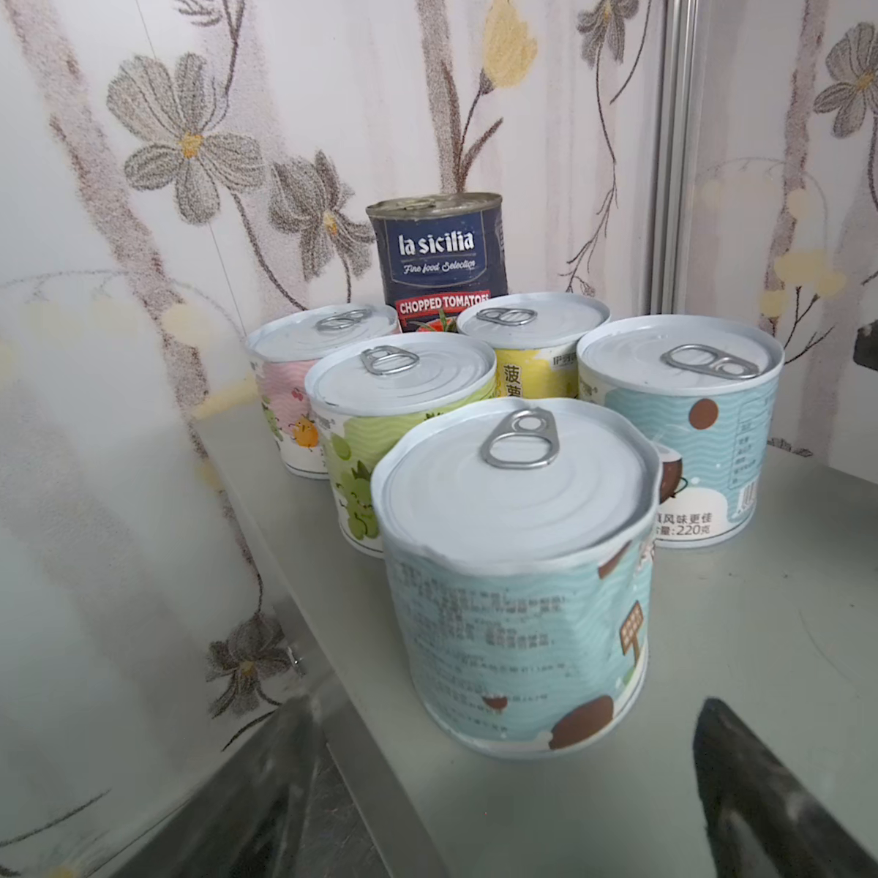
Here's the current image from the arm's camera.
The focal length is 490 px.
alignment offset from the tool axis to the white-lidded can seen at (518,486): 0.5 cm right and 2.1 cm up
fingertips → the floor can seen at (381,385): 12.2 cm
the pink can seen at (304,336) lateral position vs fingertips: 9.5 cm left
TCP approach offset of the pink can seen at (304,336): 17.6 cm
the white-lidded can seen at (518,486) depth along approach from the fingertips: 4.4 cm
